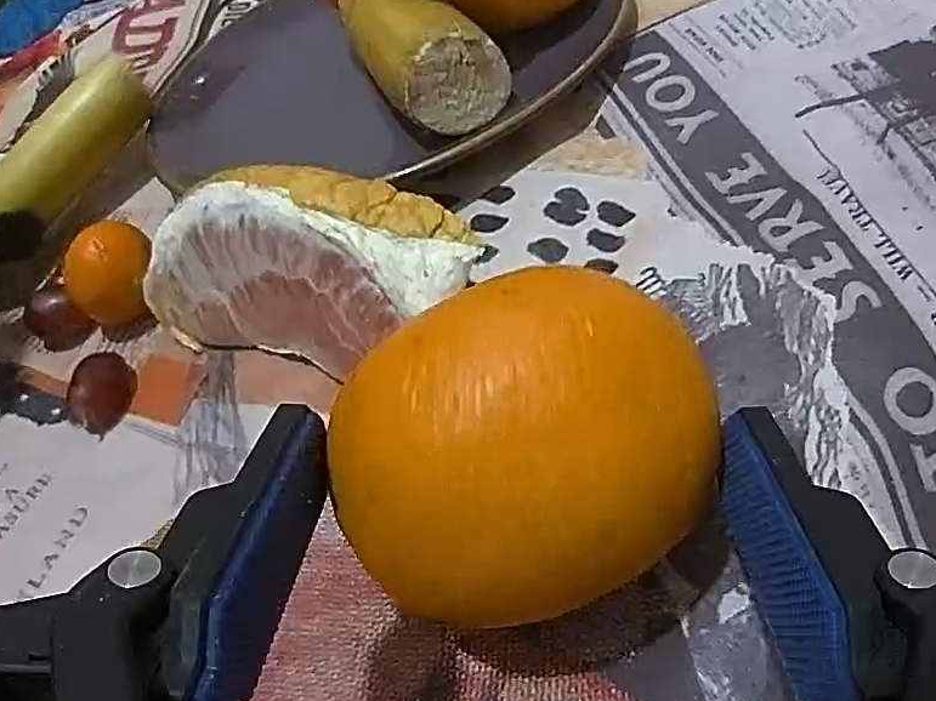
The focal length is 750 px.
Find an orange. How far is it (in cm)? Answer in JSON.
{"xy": [528, 443], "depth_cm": 9.5}
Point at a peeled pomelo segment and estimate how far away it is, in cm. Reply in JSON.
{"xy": [251, 268], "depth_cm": 18.5}
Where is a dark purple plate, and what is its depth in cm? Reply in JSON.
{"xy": [279, 87], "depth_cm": 29.4}
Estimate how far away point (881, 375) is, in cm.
15.0
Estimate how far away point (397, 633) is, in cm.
13.6
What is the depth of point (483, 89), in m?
0.228
